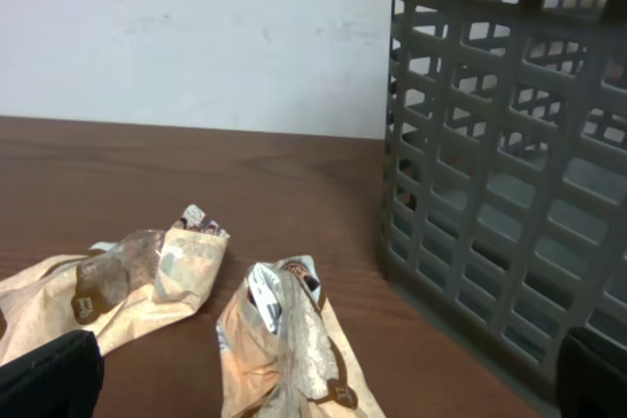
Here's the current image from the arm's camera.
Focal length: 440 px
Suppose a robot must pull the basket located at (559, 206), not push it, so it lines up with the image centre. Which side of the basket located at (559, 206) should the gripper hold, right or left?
left
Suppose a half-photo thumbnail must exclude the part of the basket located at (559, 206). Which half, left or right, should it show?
left
